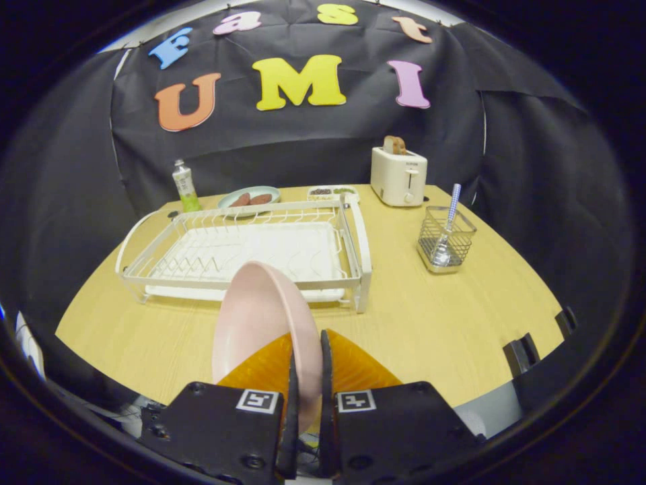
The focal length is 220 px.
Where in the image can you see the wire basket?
[445, 239]

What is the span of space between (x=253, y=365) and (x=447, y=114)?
1127 mm

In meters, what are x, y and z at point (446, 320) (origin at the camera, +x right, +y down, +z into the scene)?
(0.190, 0.134, 0.270)

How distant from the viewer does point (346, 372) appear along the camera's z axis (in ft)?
0.29

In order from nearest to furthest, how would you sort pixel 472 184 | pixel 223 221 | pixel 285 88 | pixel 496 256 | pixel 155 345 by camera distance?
pixel 155 345, pixel 496 256, pixel 223 221, pixel 285 88, pixel 472 184

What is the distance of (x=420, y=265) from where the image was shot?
0.39 meters

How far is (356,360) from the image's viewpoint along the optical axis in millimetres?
102

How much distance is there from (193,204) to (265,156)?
355mm

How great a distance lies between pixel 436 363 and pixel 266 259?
0.35m

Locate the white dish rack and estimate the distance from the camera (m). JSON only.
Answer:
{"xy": [253, 246], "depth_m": 0.437}

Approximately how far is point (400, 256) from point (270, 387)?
386mm

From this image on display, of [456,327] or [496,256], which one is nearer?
[456,327]

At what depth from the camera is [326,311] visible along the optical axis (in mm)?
304

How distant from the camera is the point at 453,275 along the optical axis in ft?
1.15

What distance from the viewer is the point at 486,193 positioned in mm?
826

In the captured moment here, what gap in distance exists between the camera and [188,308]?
301 millimetres

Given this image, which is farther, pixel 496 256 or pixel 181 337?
pixel 496 256

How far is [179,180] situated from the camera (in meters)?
0.53

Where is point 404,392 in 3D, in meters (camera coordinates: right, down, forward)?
(0.033, 0.068, 0.061)
